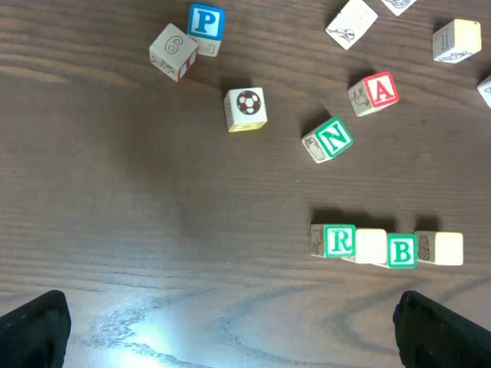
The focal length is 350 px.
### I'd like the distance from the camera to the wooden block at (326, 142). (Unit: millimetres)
It's about 304 mm away.

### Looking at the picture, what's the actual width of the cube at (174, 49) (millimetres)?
Best guess: 34 mm.

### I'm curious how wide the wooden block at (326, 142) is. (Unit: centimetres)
Approximately 4.0 cm.

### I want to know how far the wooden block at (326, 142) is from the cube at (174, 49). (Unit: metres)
0.154 m

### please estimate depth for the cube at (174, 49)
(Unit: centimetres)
Close to 28.9 cm.

